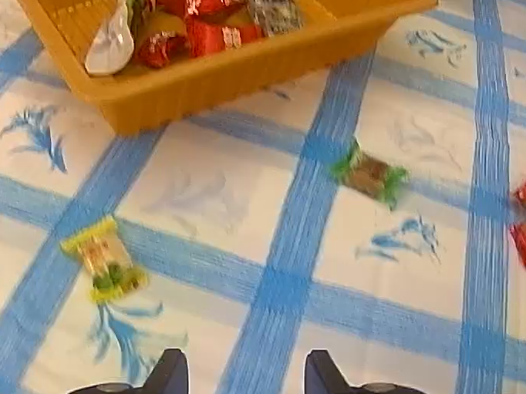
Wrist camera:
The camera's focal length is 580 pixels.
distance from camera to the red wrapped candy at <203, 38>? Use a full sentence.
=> The distance between the camera and the red wrapped candy at <203, 38> comes out to 38.2 centimeters.
